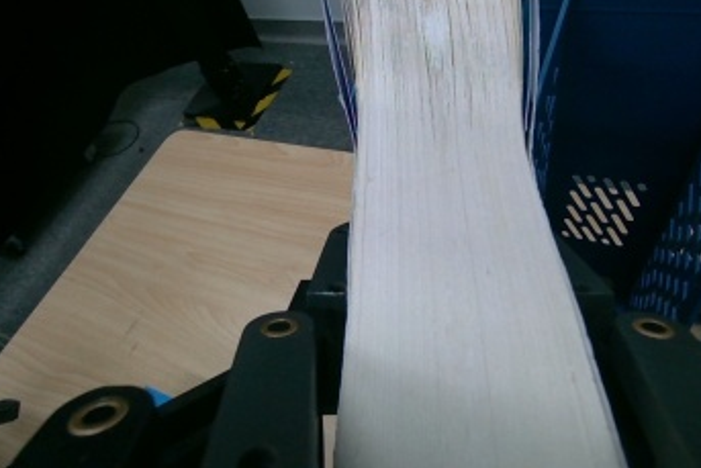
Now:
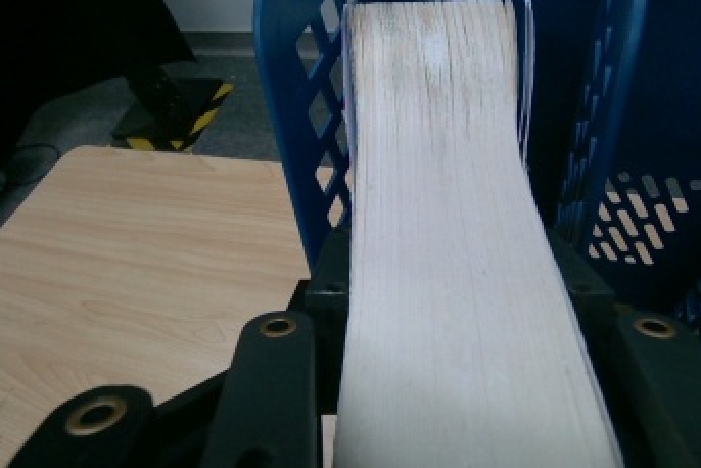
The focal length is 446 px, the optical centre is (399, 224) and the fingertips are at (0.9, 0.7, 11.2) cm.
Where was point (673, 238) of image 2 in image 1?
[633, 225]
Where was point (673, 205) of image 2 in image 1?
[628, 200]
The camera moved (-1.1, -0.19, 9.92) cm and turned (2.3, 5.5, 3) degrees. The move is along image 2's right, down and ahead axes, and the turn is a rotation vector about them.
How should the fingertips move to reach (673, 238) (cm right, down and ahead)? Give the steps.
Match in image 1: (633, 225)
Lens distortion: small
Corrected for the turn = (633, 225) rotated by (-2.3, -5.5, -3) degrees = (581, 232)
Shift in x = 581 - 673 = -92 px
Pixels from centre = 581 - 399 = 182 px
Depth = (focal length · move right - pixels from centre · move ahead) / shift = (446 · (-1.1) - 182 · 9.92) / (-92) = (-490.6 - 1805.44) / (-92) = -2296.04 / (-92) = 25.0 cm
Right of the camera = (x - centre x) · depth / focal length = (673 - 399) · 25.0 / 446 = 15.4 cm
Down from the camera = (y - centre y) · depth / focal length = (238 - 224) · 25.0 / 446 = 0.8 cm
From the fingertips = (right, down, depth) - fingertips = (15.4, 0.8, 25.0) - (0.9, 0.7, 11.2) = (14.5, 0.1, 13.8) cm
Would closing now pinch that exact spot? no
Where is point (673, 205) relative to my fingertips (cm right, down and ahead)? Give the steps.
Match in image 1: (628, 200)
Lens distortion: small
Corrected for the turn = (628, 200) rotated by (-2.3, -5.5, -3) degrees = (575, 208)
Shift in x = 575 - 673 = -98 px
Pixels from centre = 575 - 399 = 176 px
Depth = (focal length · move right - pixels from centre · move ahead) / shift = (446 · (-1.1) - 176 · 9.92) / (-98) = (-490.6 - 1745.92) / (-98) = -2236.52 / (-98) = 22.8 cm
Right of the camera = (x - centre x) · depth / focal length = (673 - 399) · 22.8 / 446 = 14.0 cm
Down from the camera = (y - centre y) · depth / focal length = (205 - 224) · 22.8 / 446 = -1.0 cm
From the fingertips = (right, down, depth) - fingertips = (14.0, -1.0, 22.8) - (0.9, 0.7, 11.2) = (13.1, -1.7, 11.6) cm
Would closing now pinch that exact spot? no
